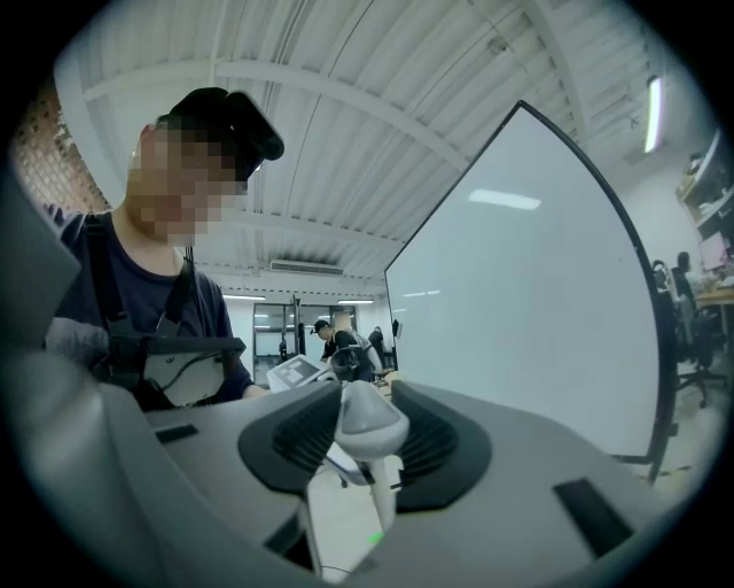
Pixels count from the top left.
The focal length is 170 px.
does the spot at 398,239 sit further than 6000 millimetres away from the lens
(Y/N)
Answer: N
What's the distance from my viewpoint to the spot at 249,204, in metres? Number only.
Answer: 1.853
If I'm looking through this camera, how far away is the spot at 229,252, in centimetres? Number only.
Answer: 267.9
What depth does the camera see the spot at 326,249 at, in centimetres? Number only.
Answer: 316.6
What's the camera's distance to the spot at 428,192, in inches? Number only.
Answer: 79.9
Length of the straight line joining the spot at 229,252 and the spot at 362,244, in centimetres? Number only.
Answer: 246.2
